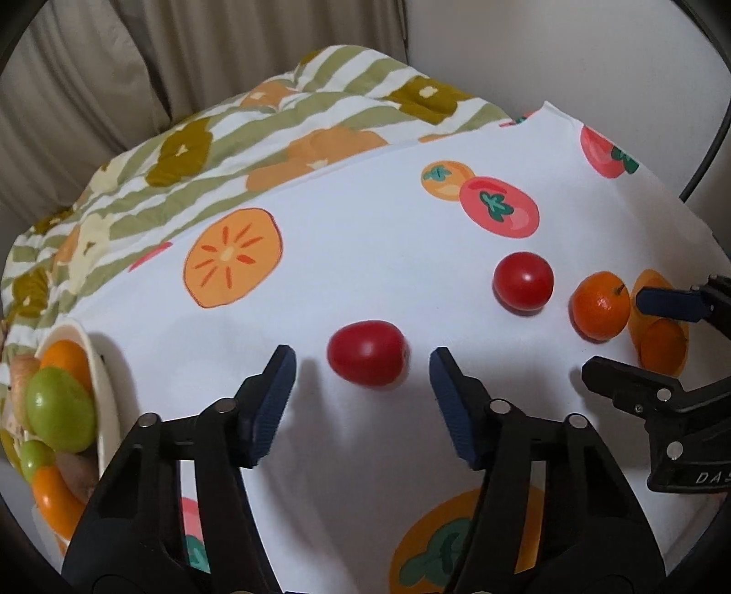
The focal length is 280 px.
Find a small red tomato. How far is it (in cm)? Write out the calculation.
Position in the image: (366, 353)
Endpoints: (327, 353), (406, 353)
Size in pixels = 406 − 327 = 79 px
Actual size ≈ 3.5 cm
Distance from the camera = focal length × actual size ÷ size in pixels = 280 × 3.5 ÷ 79 = 12.4 cm
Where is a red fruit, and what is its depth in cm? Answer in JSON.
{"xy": [498, 207], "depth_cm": 17.8}
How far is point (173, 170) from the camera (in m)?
0.592
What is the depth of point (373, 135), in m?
0.517
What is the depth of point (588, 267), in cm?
14.5
